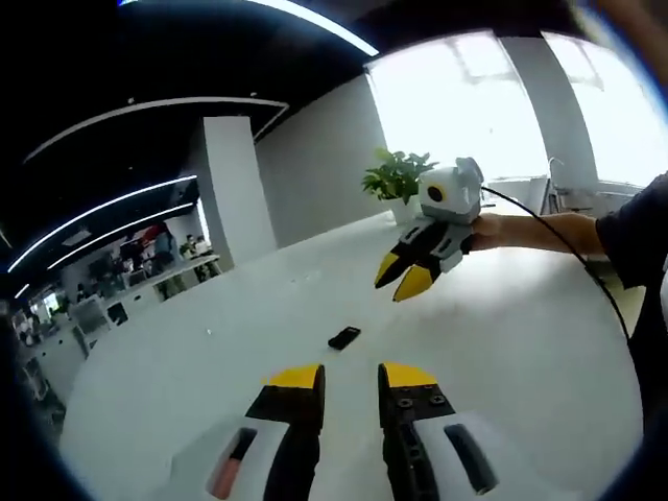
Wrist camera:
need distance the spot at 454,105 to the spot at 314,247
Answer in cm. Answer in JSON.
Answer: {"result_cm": 205.0}
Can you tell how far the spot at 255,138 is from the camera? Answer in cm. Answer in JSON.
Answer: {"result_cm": 306.8}
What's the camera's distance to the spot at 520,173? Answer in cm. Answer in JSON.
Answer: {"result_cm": 150.2}
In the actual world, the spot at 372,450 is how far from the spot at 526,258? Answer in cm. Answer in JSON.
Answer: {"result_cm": 42.7}
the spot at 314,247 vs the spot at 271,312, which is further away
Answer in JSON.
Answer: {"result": "spot at 314,247"}
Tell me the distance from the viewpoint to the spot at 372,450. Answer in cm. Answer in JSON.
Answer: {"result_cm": 11.6}
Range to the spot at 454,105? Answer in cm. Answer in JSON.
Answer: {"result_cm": 160.5}
